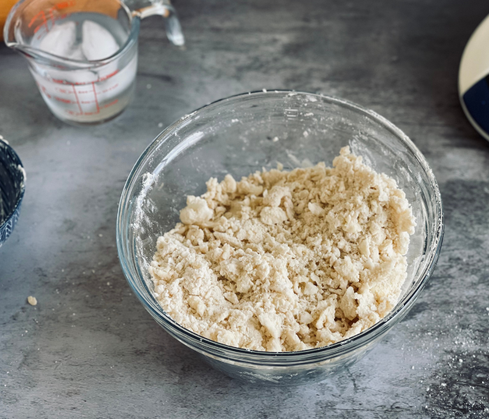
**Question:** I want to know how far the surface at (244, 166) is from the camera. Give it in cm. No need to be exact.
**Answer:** 63 centimeters

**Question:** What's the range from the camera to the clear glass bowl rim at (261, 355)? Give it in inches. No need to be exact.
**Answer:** 19 inches

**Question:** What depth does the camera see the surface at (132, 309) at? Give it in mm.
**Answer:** 582 millimeters

